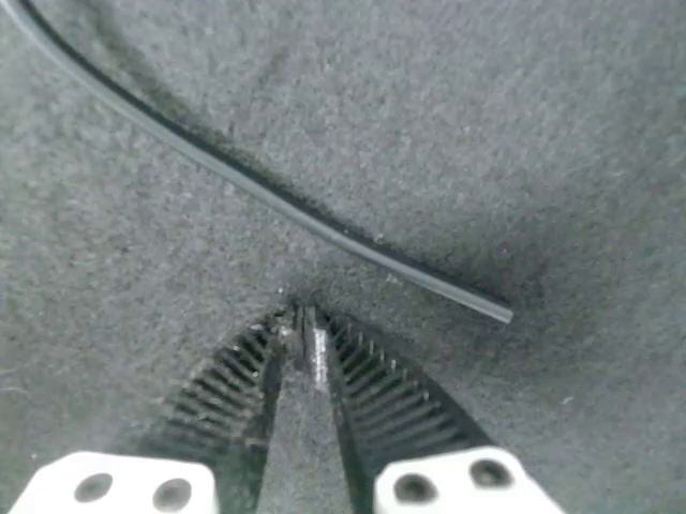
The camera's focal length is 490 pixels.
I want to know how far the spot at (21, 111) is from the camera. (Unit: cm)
The camera is 9.7 cm from the spot at (21, 111).

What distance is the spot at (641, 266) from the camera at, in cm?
It's about 10.7 cm away.

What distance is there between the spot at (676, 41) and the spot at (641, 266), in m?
0.046 m

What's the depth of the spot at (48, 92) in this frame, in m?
Around 0.095 m.

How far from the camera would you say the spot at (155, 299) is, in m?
Somewhere near 0.118 m.

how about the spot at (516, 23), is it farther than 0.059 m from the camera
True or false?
true

